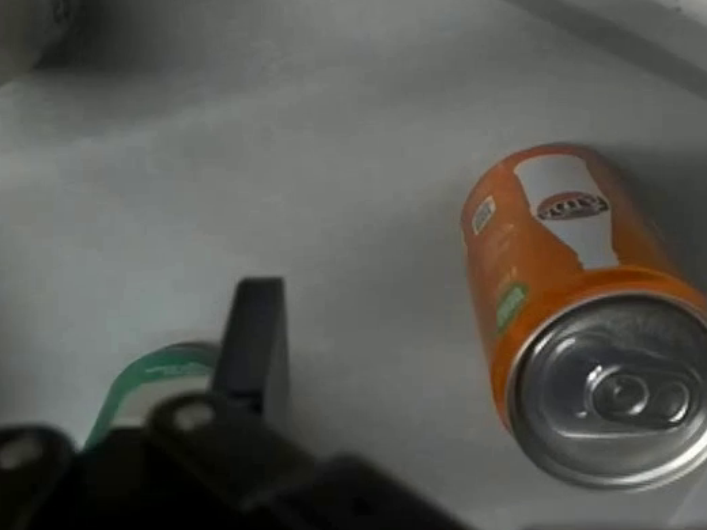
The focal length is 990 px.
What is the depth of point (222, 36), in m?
0.30
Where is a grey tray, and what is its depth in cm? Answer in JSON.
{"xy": [341, 44], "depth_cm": 30.4}
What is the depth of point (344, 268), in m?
0.33
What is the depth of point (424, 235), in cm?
32.7
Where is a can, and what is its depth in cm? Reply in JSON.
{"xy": [608, 349], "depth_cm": 22.4}
